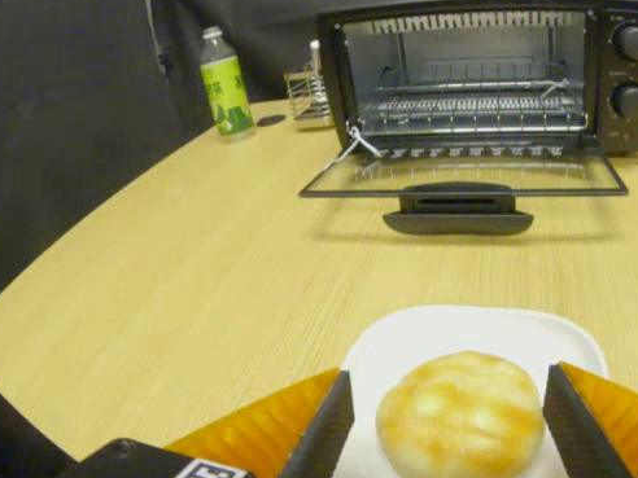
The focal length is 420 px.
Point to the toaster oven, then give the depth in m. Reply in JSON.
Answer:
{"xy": [497, 80], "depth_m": 0.490}

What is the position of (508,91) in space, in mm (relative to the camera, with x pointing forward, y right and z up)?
(461, 228, 214)

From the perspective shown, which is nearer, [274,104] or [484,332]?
[484,332]

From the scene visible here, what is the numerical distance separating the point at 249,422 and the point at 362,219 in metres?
0.274

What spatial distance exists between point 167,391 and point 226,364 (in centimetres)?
4.7

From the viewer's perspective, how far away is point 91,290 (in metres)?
0.382

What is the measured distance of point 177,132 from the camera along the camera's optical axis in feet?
3.251

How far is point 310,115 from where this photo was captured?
23.29 inches

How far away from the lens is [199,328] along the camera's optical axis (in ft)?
0.979

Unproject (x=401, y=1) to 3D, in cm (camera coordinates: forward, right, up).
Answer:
(32.5, 5.9, 24.6)

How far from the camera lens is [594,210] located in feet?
0.968

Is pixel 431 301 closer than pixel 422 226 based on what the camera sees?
Yes

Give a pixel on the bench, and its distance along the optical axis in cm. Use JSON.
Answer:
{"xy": [192, 251], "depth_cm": 39.5}

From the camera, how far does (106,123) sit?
2.732ft

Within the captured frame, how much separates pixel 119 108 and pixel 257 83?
32.8cm

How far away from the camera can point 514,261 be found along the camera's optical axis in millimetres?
274

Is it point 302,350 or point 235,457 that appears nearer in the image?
point 235,457

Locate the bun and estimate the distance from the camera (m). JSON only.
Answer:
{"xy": [459, 437], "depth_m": 0.135}

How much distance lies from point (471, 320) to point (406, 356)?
47mm

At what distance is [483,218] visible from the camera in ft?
0.938
